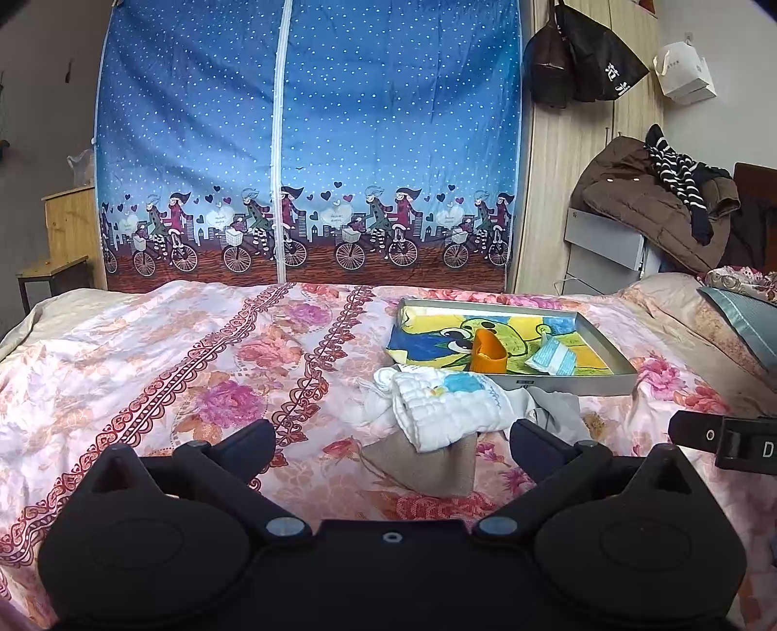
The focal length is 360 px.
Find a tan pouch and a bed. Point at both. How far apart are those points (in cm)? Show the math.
Tan pouch: pixel (427, 465), depth ≈ 33.6 cm
Bed: pixel (145, 349), depth ≈ 48.9 cm
Difference across the image ≈ 44.5 cm
Depth difference = 48.9 − 33.6 = 15.3 cm
Total distance = √(difference across the image² + depth difference²) = √(44.5² + 15.3²) = 47.1 cm
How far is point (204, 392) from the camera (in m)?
0.405
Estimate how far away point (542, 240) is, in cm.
129.4
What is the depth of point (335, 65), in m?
0.905
